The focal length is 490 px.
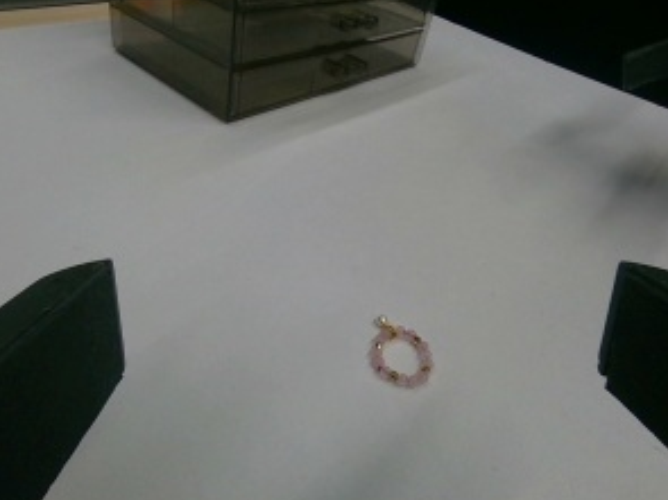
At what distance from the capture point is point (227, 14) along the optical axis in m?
0.28

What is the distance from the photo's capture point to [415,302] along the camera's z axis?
0.23m

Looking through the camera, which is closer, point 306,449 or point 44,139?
point 306,449

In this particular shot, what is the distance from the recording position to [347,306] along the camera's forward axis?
0.725 ft

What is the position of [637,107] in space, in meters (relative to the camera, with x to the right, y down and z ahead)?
(0.308, -0.145, 0.506)

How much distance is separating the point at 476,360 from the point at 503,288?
0.06 metres

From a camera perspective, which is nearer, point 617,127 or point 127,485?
point 127,485

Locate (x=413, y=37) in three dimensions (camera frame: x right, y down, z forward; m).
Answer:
(0.070, -0.188, 0.433)

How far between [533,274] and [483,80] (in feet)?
0.90

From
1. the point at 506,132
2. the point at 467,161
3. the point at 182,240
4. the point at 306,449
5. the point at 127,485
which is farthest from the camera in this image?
the point at 506,132

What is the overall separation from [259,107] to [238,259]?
144mm

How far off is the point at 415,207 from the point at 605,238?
123 millimetres

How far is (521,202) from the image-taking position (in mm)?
321

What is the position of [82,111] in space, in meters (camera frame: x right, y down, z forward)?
(-0.154, -0.085, 0.293)

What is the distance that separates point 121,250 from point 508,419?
178 mm

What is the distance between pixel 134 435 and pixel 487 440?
0.13 meters

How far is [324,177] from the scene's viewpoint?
29.4cm

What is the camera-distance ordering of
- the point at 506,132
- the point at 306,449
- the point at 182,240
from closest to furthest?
the point at 306,449, the point at 182,240, the point at 506,132

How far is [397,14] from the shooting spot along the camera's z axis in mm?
395

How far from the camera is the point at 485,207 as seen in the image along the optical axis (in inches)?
12.07

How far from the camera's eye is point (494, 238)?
0.932 feet

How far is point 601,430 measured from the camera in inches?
7.85

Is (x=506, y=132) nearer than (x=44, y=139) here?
No
